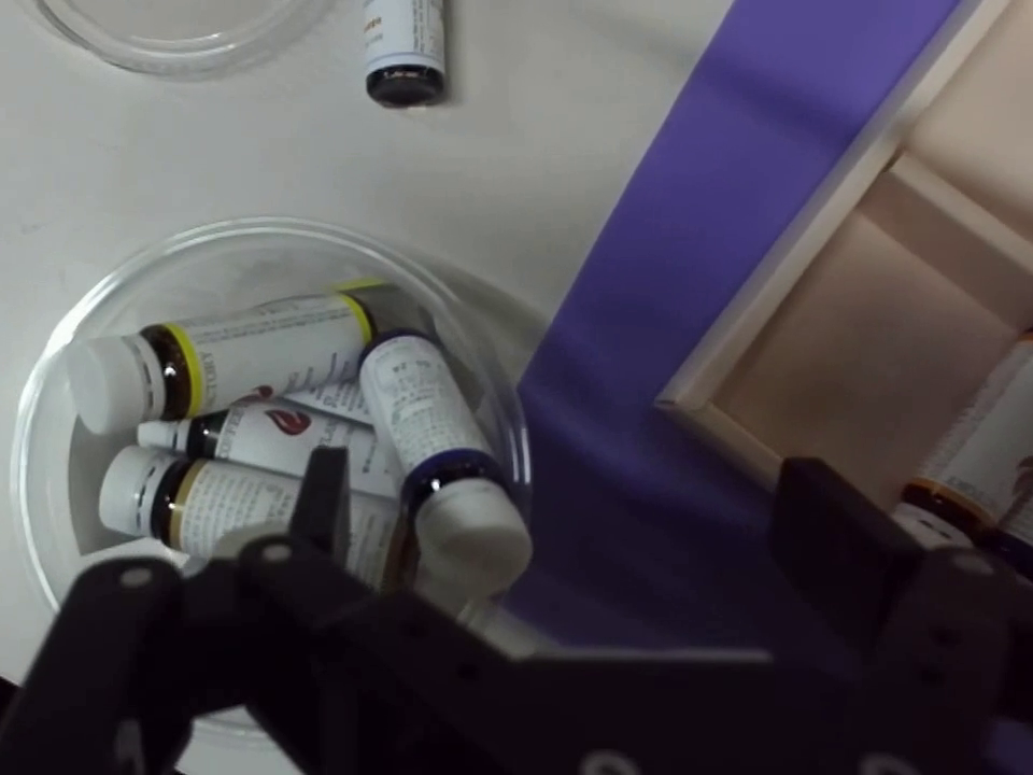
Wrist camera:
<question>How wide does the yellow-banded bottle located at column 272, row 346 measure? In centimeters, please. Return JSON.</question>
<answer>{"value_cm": 2.2}</answer>
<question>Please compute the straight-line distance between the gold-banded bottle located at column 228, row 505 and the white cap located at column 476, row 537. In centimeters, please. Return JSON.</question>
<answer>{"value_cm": 6.4}</answer>
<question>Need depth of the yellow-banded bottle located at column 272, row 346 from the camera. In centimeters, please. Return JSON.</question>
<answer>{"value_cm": 19.6}</answer>
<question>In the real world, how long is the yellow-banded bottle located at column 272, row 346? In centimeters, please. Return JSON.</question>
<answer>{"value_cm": 7.8}</answer>
